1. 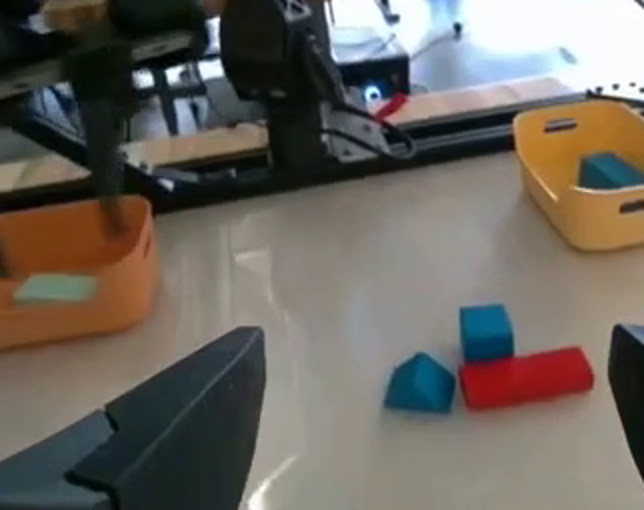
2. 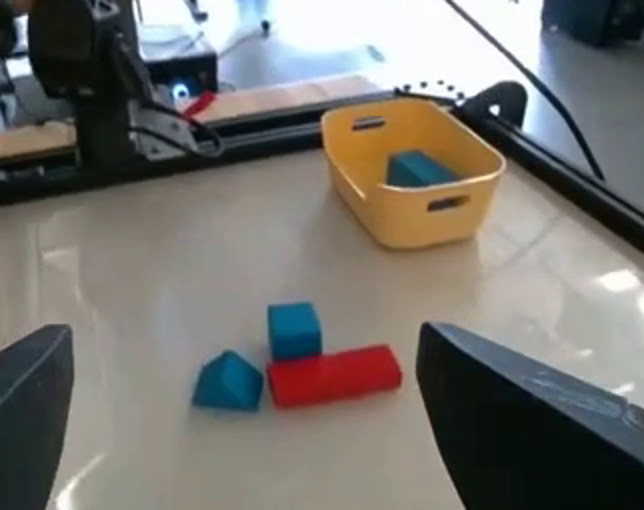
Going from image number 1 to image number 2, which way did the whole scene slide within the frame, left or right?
Left.
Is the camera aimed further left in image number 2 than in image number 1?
No.
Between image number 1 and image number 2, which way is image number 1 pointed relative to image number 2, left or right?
Left.
